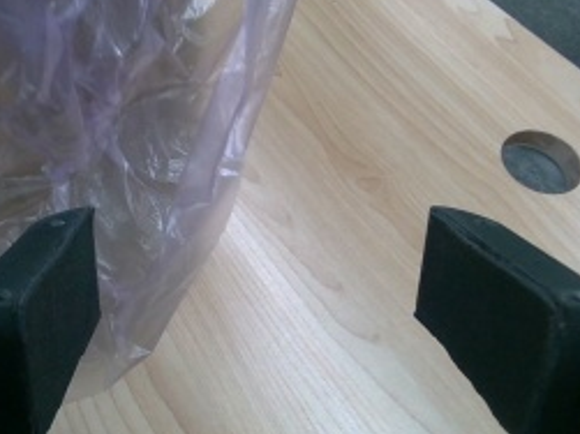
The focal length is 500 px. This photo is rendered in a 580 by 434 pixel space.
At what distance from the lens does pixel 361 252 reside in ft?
0.979

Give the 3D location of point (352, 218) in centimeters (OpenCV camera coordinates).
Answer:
(3.6, 0.1, 30.9)

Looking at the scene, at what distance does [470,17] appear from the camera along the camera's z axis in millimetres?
406

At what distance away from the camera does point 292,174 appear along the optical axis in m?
0.320

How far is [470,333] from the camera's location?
8.5 cm

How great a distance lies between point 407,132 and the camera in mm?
344

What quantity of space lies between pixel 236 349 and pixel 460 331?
19.3 cm

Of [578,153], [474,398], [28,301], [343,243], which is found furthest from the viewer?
[578,153]

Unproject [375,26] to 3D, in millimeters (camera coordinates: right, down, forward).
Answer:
(63, -145, 392)

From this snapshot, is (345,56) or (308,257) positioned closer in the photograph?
(308,257)

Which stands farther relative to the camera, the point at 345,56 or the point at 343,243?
the point at 345,56

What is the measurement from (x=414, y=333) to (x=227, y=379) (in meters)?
0.102

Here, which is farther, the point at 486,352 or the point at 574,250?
the point at 574,250

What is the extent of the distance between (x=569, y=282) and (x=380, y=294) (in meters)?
0.219

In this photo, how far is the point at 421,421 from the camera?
0.846ft

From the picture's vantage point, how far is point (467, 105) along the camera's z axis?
361 millimetres

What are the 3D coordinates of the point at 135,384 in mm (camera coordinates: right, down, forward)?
(-79, 86, 250)

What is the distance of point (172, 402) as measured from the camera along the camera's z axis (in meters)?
0.248

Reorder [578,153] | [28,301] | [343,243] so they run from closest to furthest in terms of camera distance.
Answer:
1. [28,301]
2. [343,243]
3. [578,153]

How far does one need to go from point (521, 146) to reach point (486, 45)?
9.3 cm

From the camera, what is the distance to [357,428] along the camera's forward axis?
25.3 cm

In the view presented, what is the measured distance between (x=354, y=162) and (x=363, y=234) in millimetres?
51
